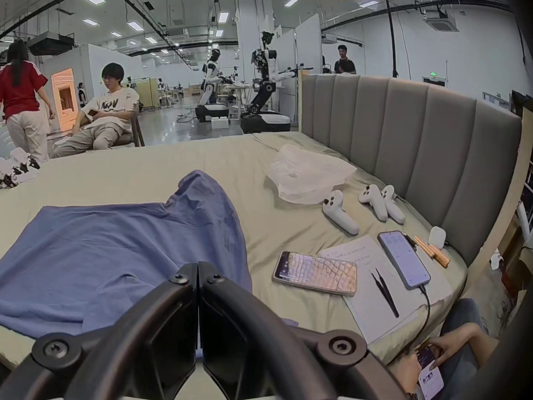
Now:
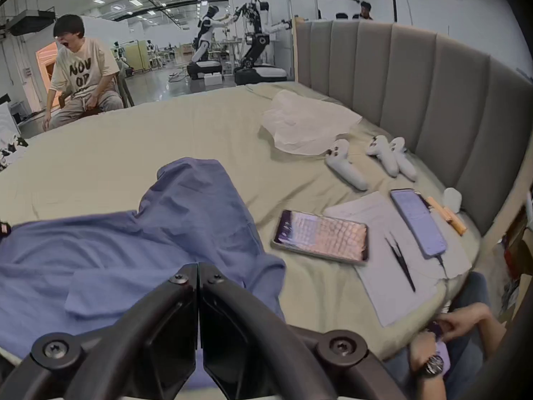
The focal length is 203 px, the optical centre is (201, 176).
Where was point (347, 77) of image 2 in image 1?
[346, 129]
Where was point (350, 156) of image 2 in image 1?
[344, 204]
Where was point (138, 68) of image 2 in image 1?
[147, 105]
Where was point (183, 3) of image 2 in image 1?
[195, 44]
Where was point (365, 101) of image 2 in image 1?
[362, 152]
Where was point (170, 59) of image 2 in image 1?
[178, 98]
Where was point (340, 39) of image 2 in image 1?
[342, 93]
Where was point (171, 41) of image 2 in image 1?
[181, 81]
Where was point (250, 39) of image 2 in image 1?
[258, 86]
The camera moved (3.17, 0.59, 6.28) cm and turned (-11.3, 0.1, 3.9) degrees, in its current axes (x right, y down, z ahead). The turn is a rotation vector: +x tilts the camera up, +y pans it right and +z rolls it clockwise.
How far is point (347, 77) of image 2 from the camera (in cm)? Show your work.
Match in image 1: (346, 129)
Lens distortion: too large to triangulate
Depth ≈ 57.5 cm
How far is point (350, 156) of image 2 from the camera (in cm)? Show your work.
Match in image 1: (344, 204)
Lens distortion: too large to triangulate
Depth ≈ 41.4 cm
